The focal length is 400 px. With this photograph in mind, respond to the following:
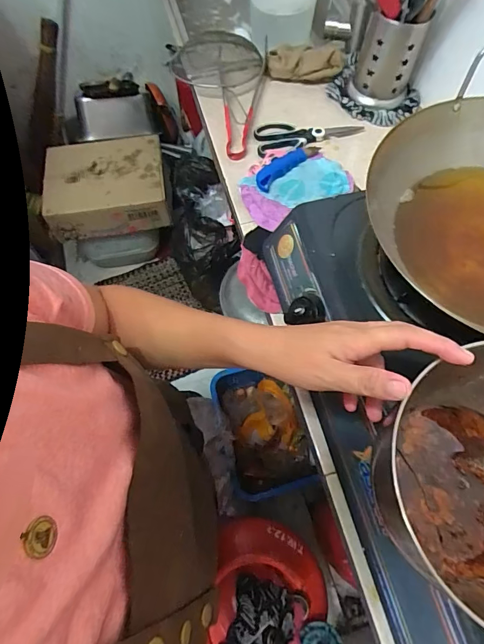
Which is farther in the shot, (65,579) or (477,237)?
(477,237)

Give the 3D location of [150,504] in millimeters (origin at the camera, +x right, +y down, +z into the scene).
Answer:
(-67, 135, 294)

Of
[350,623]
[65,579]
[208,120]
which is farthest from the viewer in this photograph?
[350,623]

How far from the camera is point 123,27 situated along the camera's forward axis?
140.4cm

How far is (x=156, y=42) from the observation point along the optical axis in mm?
1397

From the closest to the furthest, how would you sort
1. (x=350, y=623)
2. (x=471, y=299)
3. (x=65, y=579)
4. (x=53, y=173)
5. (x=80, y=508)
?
(x=65, y=579)
(x=80, y=508)
(x=471, y=299)
(x=350, y=623)
(x=53, y=173)

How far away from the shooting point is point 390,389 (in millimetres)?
280

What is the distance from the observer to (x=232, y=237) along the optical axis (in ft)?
3.855

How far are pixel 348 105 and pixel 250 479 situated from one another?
0.968 meters

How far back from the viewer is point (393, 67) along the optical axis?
2.218ft

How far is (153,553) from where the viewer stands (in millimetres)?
281

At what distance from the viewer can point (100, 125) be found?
1456 mm

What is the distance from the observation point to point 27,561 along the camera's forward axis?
192mm

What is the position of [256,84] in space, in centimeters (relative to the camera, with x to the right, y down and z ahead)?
(2.7, -45.5, 76.1)

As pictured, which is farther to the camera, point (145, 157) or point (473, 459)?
point (145, 157)

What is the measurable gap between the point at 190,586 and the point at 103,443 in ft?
0.442

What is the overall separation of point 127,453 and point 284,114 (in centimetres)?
66.8

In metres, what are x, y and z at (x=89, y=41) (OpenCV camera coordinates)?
(-0.581, -1.070, 1.516)

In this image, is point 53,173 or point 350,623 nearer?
point 350,623

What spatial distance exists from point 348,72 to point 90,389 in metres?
0.792

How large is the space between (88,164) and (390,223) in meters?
1.190

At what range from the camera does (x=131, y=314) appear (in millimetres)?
389

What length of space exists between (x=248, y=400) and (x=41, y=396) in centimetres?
105.4
